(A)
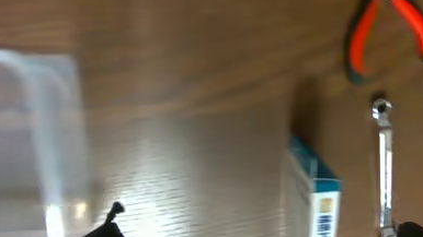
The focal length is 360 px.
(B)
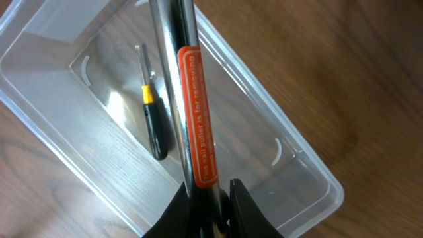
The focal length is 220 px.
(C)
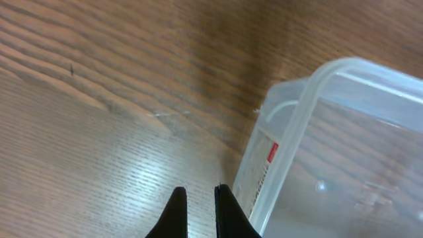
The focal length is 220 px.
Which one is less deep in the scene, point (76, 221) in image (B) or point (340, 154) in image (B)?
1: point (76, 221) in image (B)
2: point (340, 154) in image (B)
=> 2
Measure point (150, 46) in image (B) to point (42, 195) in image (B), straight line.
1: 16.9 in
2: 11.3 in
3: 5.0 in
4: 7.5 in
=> 2
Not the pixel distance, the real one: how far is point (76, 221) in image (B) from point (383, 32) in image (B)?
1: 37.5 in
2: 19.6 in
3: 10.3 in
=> 2
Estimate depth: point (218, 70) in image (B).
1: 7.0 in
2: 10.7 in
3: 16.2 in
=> 2
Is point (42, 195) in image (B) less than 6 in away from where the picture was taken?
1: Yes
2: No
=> 2
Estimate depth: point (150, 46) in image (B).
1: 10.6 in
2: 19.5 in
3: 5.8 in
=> 1
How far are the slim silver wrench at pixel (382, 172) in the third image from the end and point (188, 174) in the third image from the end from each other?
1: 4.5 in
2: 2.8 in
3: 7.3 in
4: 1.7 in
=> 3
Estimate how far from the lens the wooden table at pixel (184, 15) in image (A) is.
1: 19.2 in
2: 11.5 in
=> 2
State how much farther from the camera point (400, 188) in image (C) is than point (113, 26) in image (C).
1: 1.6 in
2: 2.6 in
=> 1
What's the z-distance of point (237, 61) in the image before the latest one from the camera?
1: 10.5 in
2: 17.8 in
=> 1
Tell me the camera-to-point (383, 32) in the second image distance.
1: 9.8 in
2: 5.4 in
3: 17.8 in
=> 1
